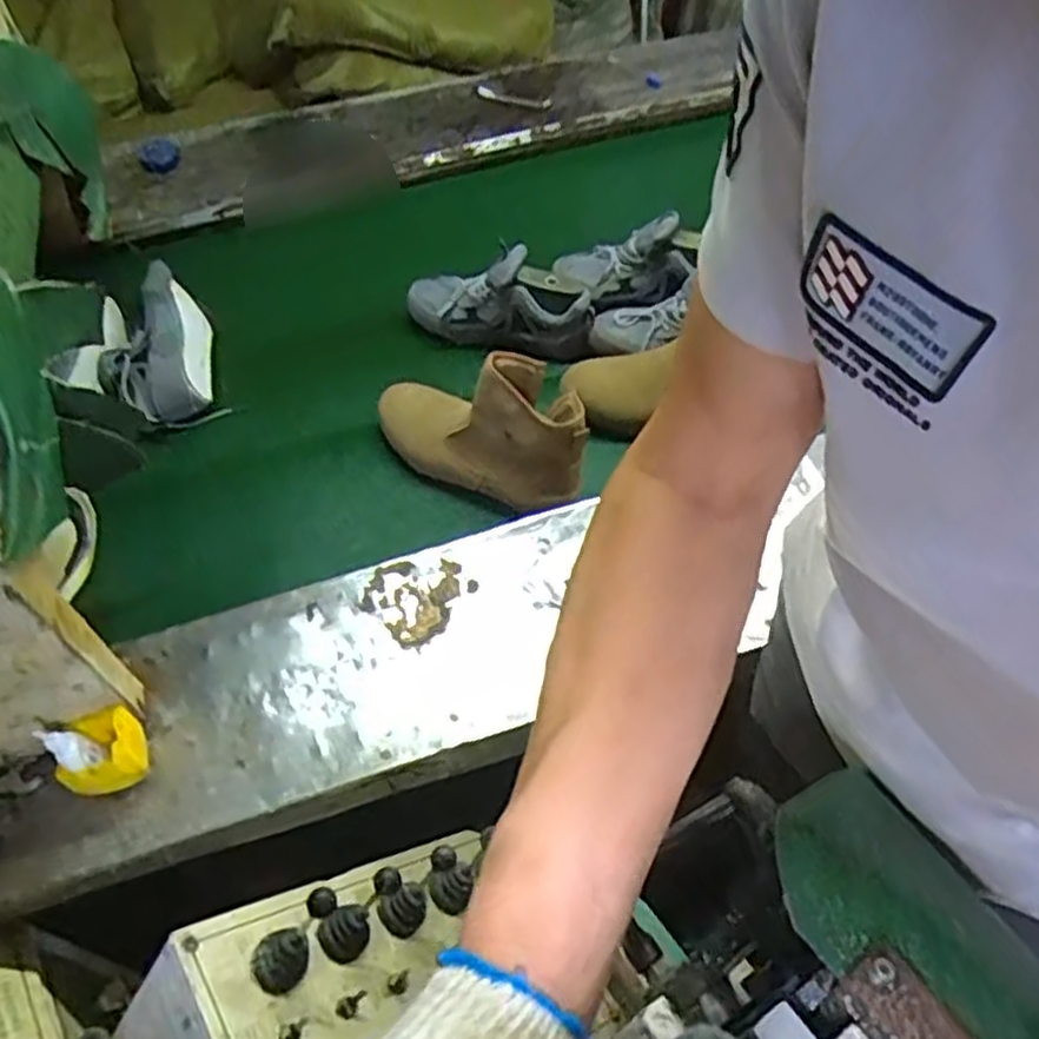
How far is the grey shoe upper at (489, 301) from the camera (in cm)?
114.6
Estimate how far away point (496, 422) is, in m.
0.949
